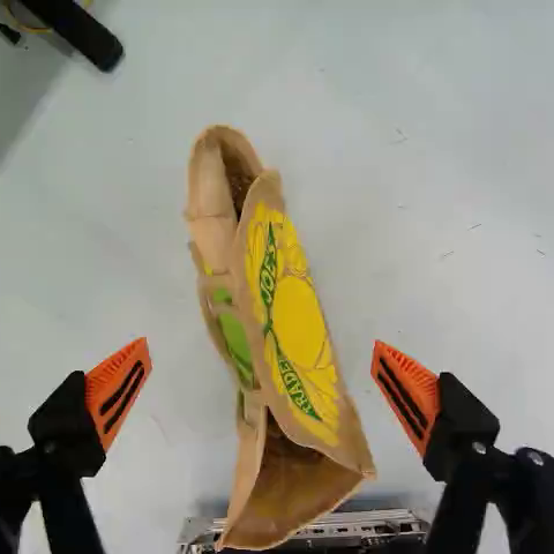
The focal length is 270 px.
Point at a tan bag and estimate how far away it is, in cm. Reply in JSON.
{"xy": [302, 455], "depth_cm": 45.2}
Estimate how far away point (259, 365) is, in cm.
30.7
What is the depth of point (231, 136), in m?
0.293
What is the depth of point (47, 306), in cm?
62.2
